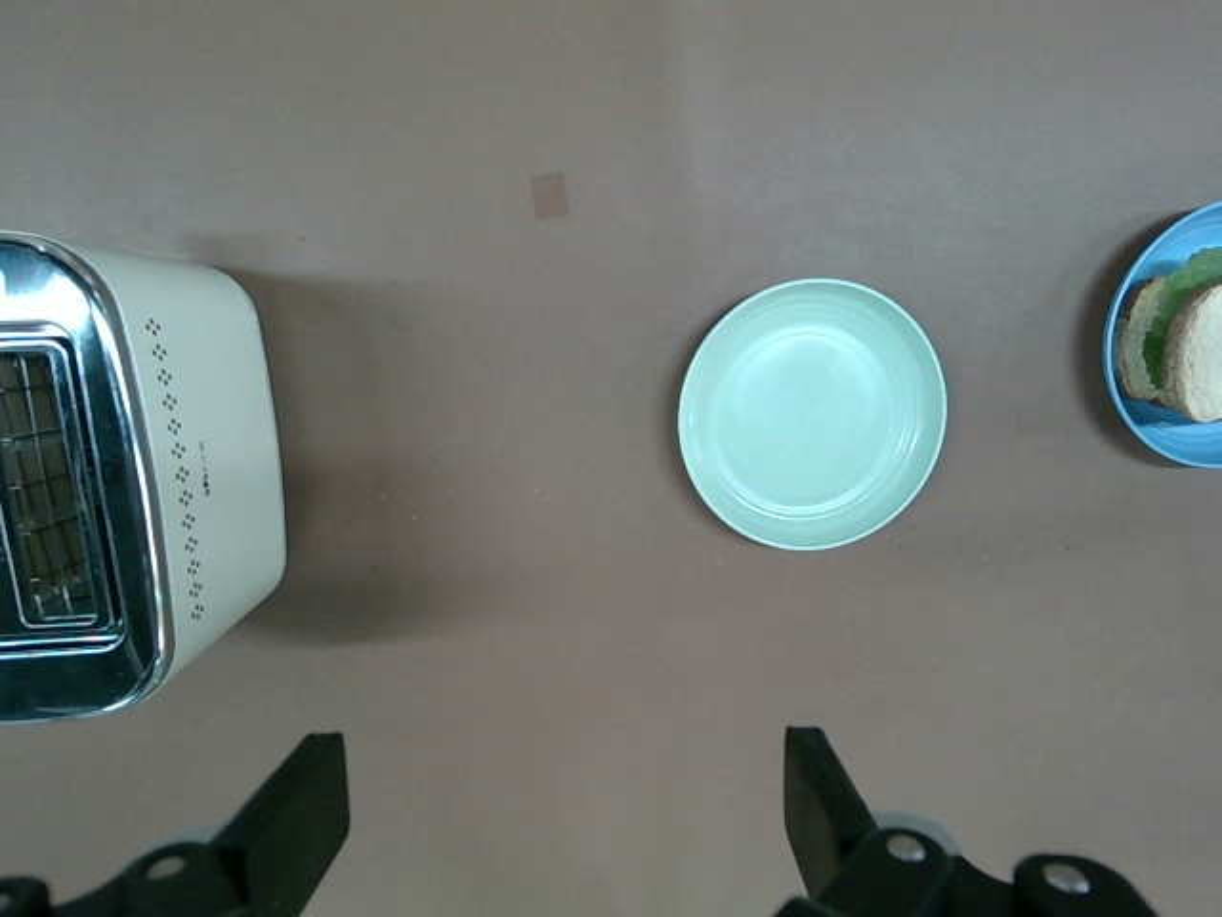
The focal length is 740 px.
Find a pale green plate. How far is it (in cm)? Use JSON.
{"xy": [812, 402], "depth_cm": 55.1}
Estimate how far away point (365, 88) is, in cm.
50.3
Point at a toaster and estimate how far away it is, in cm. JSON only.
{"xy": [142, 497], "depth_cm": 36.9}
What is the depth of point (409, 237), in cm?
52.2
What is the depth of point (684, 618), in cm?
58.5
